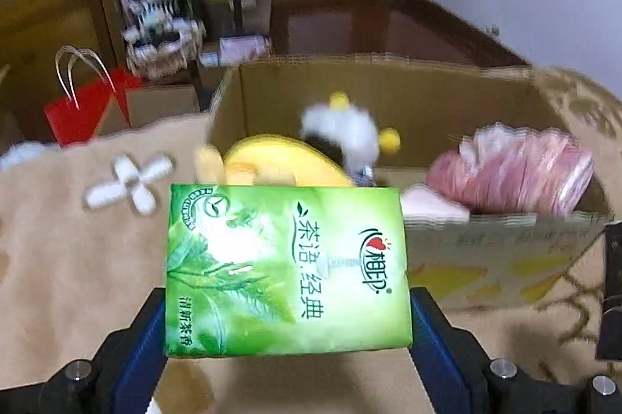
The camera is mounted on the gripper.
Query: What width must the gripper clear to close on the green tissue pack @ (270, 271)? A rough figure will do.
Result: 5 cm
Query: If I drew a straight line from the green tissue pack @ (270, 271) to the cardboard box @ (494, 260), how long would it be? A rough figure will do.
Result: 14 cm
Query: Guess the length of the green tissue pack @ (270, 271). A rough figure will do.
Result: 7 cm
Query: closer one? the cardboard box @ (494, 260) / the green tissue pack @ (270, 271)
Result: the green tissue pack
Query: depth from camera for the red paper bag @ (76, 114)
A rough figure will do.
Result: 69 cm
